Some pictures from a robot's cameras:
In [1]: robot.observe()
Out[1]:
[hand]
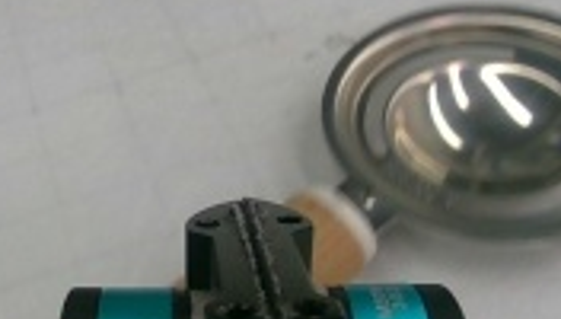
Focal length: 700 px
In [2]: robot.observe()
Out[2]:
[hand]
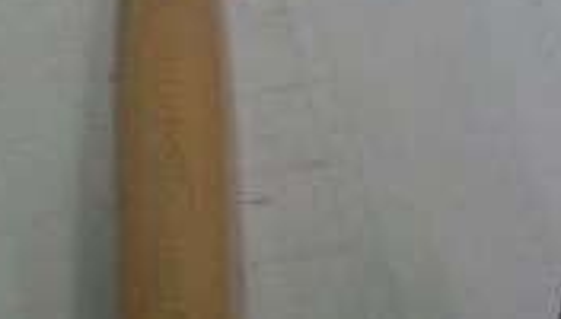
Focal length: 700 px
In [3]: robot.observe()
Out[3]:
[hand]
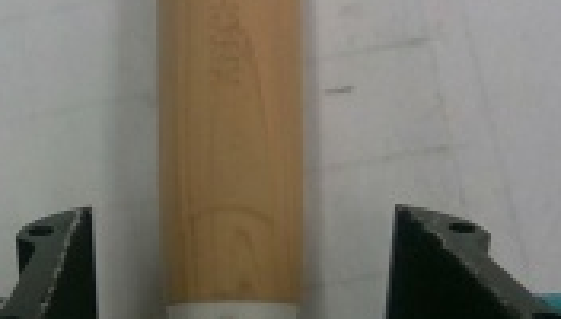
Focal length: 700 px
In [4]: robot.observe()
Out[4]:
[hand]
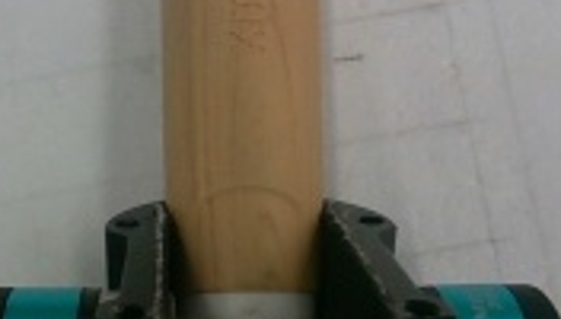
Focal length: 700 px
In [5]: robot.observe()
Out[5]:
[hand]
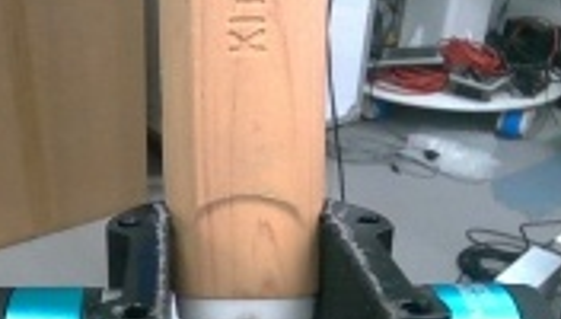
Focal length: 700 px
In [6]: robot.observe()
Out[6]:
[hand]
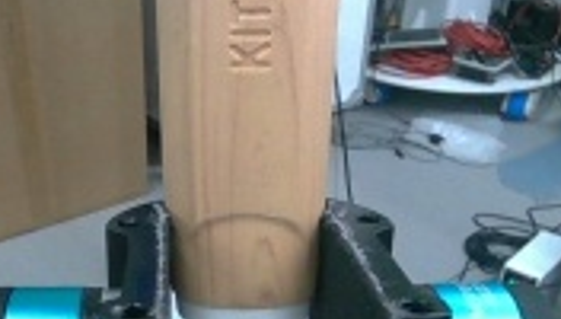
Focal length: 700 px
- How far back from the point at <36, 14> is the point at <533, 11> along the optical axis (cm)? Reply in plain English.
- Depth difference is 146.0 centimetres.
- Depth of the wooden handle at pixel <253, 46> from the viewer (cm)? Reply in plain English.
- The wooden handle at pixel <253, 46> sits about 9.7 centimetres away.
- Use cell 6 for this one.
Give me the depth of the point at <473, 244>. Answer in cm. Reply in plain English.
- 193.1 centimetres or so.
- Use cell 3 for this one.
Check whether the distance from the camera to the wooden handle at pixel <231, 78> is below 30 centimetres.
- yes
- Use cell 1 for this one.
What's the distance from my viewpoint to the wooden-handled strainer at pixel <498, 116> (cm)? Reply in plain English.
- 17.0 centimetres from the camera.
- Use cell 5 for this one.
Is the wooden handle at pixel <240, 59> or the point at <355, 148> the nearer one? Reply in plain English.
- That would be the wooden handle at pixel <240, 59>.
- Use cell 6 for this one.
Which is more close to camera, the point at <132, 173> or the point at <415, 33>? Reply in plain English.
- I'd say the point at <132, 173>.
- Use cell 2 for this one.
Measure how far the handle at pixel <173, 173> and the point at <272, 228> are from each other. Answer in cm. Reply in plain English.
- Around 2.7 centimetres, point to point.
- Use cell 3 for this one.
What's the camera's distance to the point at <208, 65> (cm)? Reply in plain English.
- Somewhere near 10.7 centimetres.
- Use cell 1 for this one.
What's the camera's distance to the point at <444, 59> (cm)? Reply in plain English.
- 18.2 centimetres, roughly.
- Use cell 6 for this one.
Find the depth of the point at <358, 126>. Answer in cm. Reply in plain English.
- The point at <358, 126> sits about 263.9 centimetres away.
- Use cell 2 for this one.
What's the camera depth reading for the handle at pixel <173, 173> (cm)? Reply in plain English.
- Around 13.5 centimetres.
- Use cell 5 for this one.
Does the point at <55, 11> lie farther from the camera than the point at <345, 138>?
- no
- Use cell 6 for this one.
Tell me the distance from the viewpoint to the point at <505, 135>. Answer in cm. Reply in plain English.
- Maybe 264.5 centimetres.
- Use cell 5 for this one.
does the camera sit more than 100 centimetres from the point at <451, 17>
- yes
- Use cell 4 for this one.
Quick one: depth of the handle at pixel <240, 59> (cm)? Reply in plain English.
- Looks like 8.8 centimetres.
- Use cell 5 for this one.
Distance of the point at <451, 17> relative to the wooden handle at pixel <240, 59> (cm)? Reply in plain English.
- About 293.6 centimetres, straight-line.
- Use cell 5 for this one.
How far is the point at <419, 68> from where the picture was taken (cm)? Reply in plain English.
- Somewhere near 288.6 centimetres.
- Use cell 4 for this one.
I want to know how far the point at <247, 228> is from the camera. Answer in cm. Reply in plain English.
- Roughly 8.7 centimetres.
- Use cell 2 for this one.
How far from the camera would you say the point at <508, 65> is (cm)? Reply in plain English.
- Somewhere near 17.0 centimetres.
